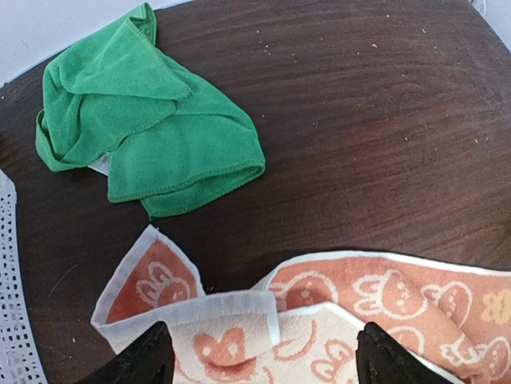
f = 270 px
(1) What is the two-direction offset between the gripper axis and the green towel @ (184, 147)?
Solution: To line the gripper up with the green towel @ (184, 147) in its own frame, it should move 0.074 metres to the left and 0.033 metres up.
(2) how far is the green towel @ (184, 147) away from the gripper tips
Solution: Around 0.189 metres to the green towel @ (184, 147).
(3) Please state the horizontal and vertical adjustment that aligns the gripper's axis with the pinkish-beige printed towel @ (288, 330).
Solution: Go 0.020 metres to the right and 0.092 metres down.
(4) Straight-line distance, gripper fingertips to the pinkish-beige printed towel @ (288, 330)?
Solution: roughly 0.121 metres
